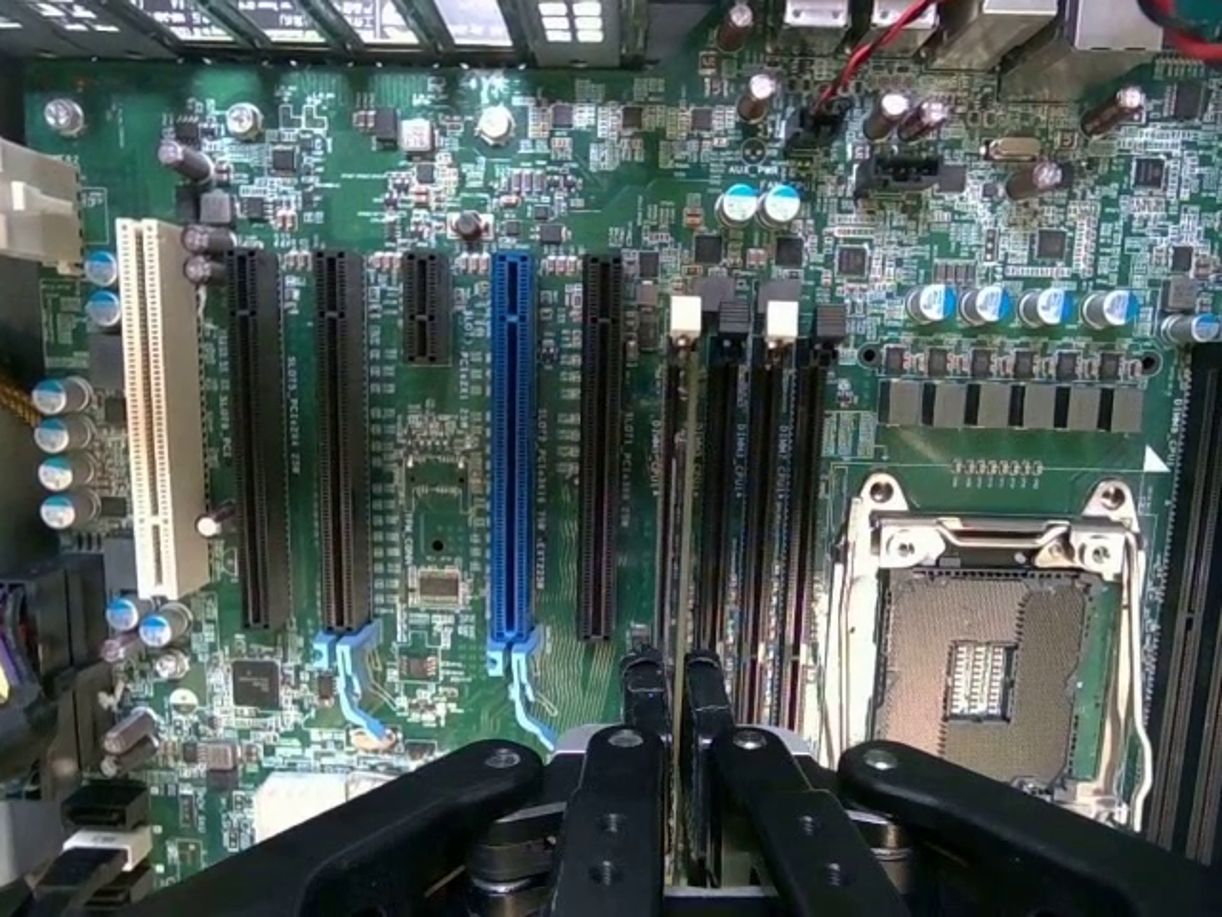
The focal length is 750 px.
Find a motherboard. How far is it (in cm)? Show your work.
Position in the image: (499, 381)
Edges: (46, 470), (1186, 405)
Span in the image = sqrt((1186 - 46)**2 + (470 - 405)**2) = 1142 px
Physical span ~ 27.3 cm
Depth = focal length * physical span / span in the image = 750 * 27.3 / 1142 = 17.9 cm
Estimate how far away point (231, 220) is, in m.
0.175
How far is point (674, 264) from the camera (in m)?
0.176
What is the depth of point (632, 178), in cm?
17.4
